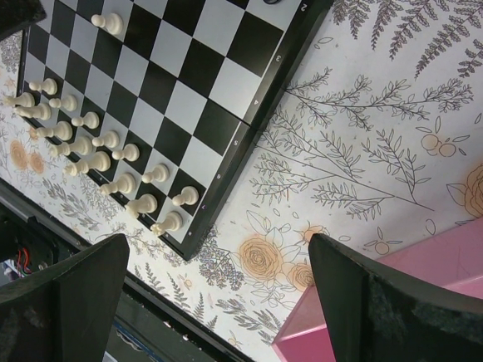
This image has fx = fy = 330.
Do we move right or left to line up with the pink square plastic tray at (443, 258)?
right
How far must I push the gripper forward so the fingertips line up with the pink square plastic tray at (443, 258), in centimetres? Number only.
0.7
